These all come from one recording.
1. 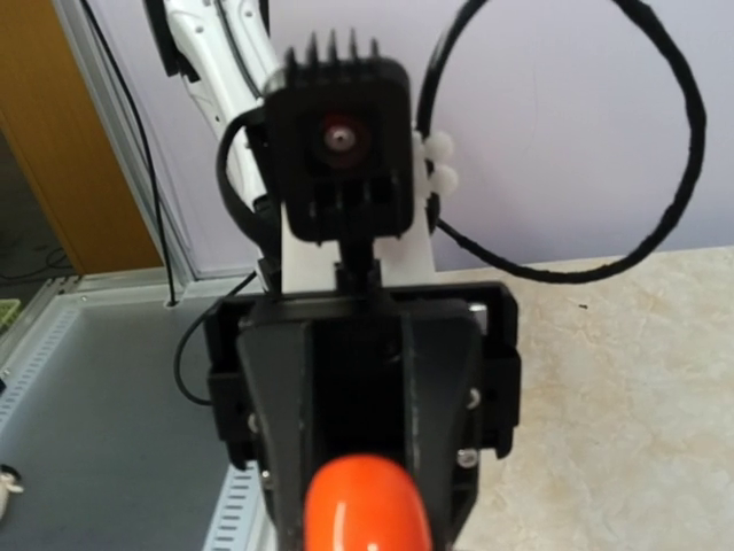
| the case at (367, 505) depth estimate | 9.5 cm. |
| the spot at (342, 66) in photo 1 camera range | 12.9 cm. |
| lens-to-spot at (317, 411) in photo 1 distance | 15.1 cm. |
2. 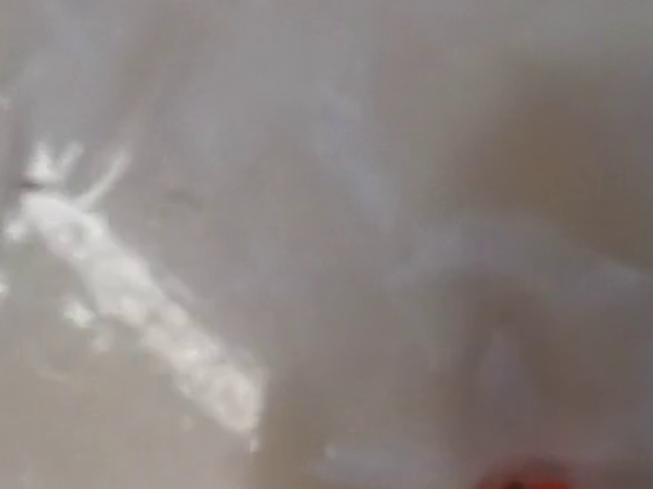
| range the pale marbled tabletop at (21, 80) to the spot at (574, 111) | 6.0 cm. |
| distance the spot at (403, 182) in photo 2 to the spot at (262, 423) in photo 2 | 3.1 cm. |
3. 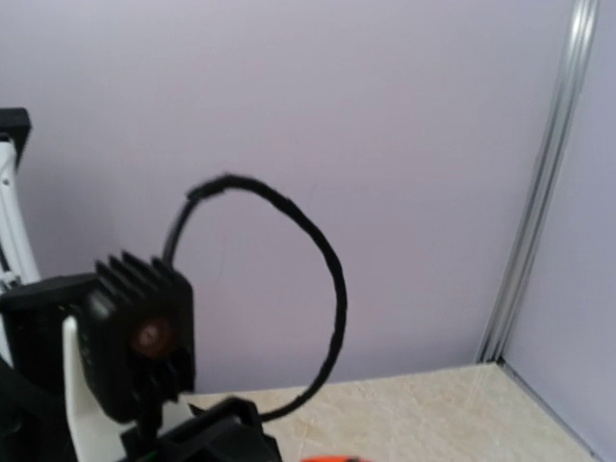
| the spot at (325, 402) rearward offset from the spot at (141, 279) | 56.5 cm. |
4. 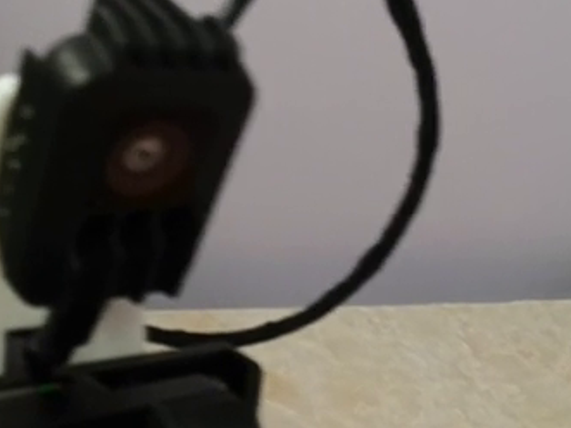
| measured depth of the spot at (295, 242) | 78.7 cm. |
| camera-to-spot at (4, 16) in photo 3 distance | 47.6 cm. |
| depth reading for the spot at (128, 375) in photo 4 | 18.5 cm. |
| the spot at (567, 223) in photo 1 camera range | 72.4 cm. |
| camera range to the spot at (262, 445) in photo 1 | 13.8 cm. |
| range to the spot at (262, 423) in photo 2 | 12.3 cm. |
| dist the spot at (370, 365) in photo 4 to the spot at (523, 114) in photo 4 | 26.9 cm. |
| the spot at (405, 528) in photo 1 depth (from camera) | 9.3 cm. |
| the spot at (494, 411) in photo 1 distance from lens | 18.9 cm. |
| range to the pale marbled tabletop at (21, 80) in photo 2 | 12.1 cm. |
